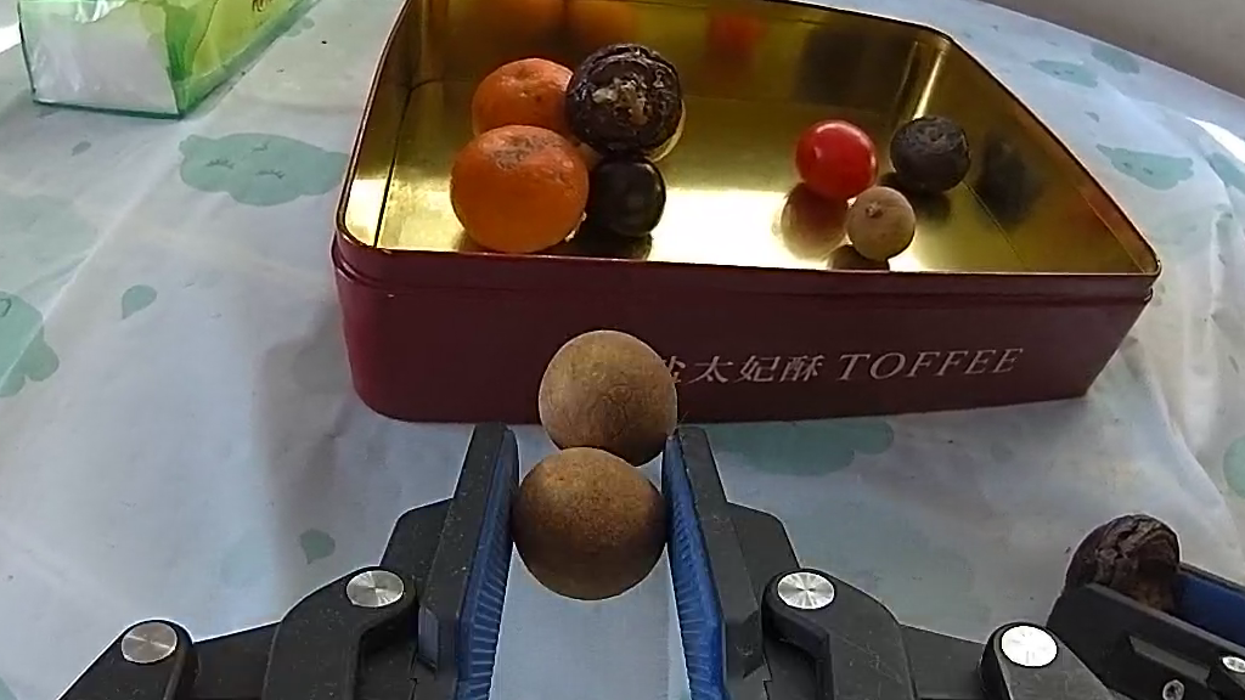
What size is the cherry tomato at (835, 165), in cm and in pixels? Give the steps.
Physical size ≈ 3.0 cm
Edges: (835, 119), (835, 201)
Apparent size = 201 − 119 = 82 px
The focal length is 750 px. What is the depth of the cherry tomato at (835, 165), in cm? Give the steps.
Depth = focal length × physical size / apparent size = 750 × 3.0 / 82 = 27.4 cm
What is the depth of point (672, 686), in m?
0.132
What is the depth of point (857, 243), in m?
0.239
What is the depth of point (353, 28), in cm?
35.0
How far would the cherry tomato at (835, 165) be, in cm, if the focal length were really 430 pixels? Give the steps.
Depth = focal length × physical size / apparent size = 430 × 3.0 / 82 = 15.7 cm
